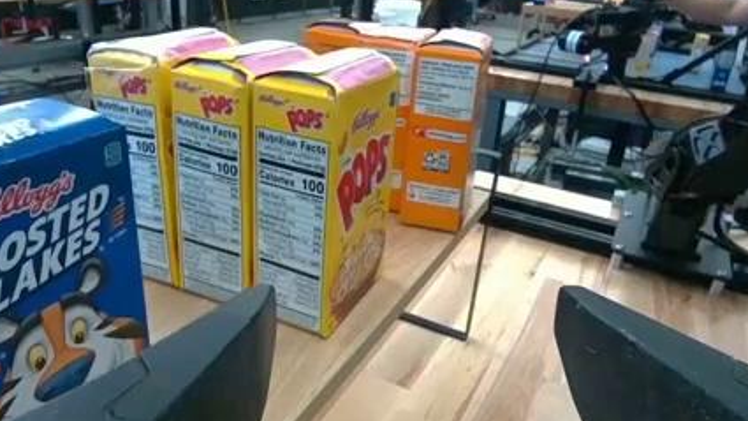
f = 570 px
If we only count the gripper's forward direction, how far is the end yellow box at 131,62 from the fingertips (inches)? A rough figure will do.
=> Around 7 inches
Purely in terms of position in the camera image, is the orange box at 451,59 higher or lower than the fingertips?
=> Higher
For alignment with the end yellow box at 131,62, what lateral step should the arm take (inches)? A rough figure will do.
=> 5 inches left
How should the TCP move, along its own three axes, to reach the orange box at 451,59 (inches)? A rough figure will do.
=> 1 inch right, 1 inch up and 10 inches forward
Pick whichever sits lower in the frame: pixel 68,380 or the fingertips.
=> Pixel 68,380
